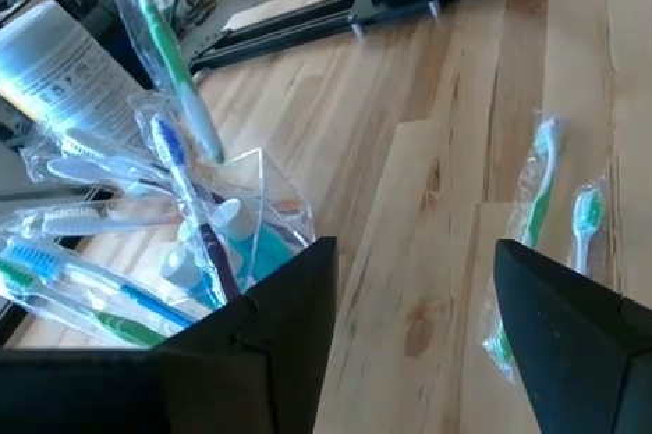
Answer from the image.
Determine how far the end effector tips are from the toothbrush @ (x=22, y=283). In inches, please. Round it.
=> 9
